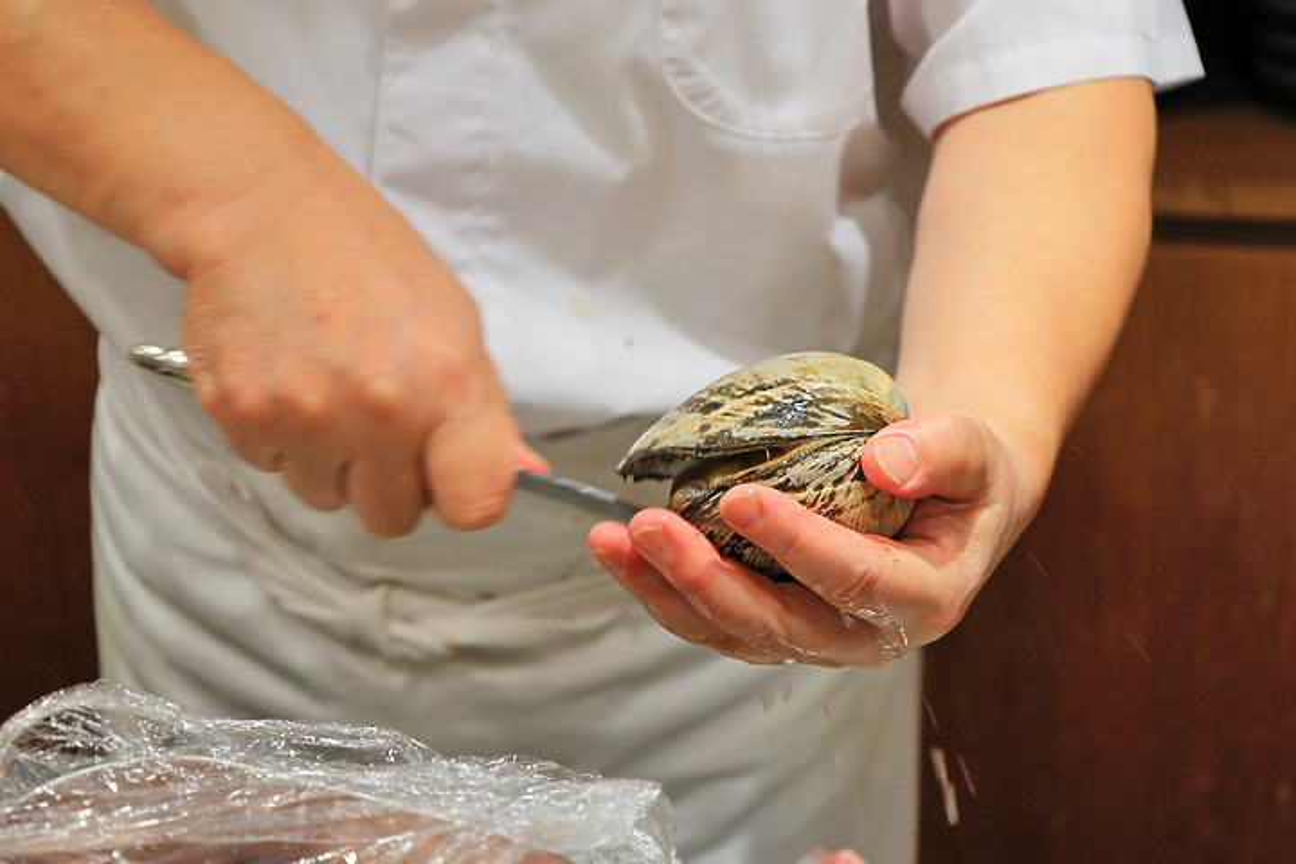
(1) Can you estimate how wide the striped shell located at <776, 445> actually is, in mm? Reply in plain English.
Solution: The true width of the striped shell located at <776, 445> is 112 millimetres.
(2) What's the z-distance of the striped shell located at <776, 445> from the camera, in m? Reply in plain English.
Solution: The z-distance from the camera to the striped shell located at <776, 445> is 0.795 metres.
